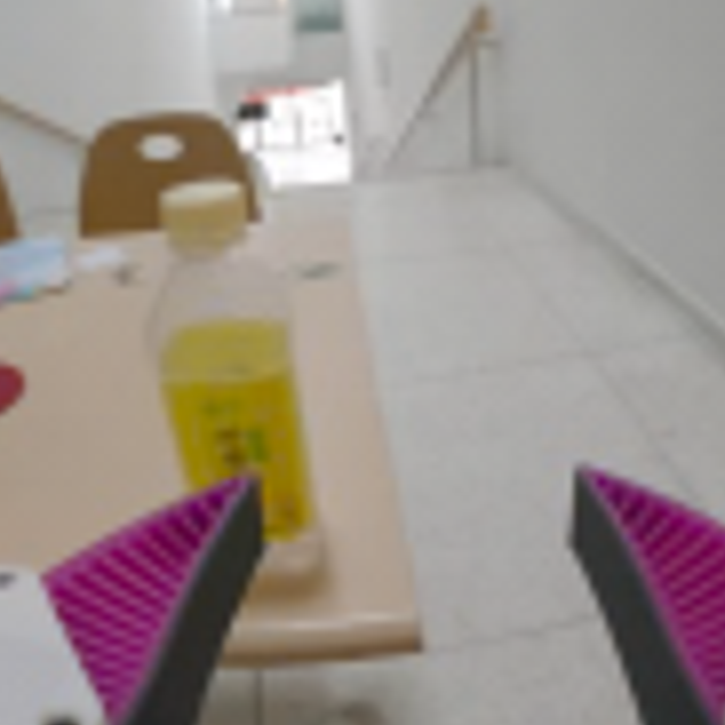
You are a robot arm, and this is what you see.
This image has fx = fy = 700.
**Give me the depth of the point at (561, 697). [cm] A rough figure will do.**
99

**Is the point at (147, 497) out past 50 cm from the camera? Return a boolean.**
false

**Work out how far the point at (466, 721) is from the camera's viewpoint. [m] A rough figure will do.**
0.98

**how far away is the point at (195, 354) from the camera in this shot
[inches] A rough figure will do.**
11

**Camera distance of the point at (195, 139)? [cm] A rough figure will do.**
124

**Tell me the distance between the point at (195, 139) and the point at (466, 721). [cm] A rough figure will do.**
112

